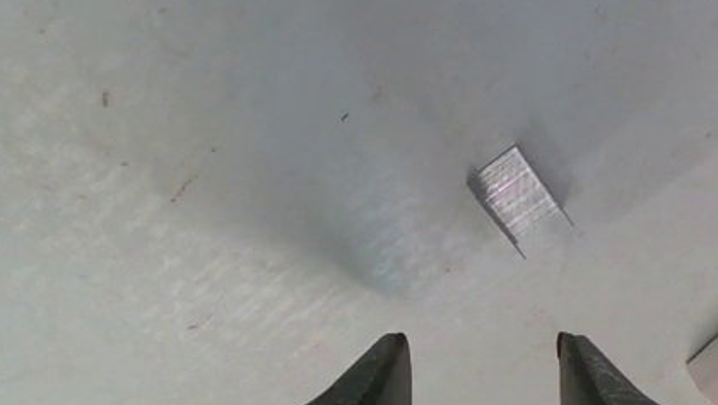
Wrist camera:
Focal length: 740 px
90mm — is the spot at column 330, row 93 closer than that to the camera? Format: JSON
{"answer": false}
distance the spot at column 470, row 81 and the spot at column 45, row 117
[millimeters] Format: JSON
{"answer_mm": 69}
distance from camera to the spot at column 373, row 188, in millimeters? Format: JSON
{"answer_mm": 142}
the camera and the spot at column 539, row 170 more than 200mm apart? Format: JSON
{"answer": false}
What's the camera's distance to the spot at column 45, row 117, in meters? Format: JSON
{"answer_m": 0.122}
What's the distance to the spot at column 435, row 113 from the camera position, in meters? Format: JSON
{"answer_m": 0.136}
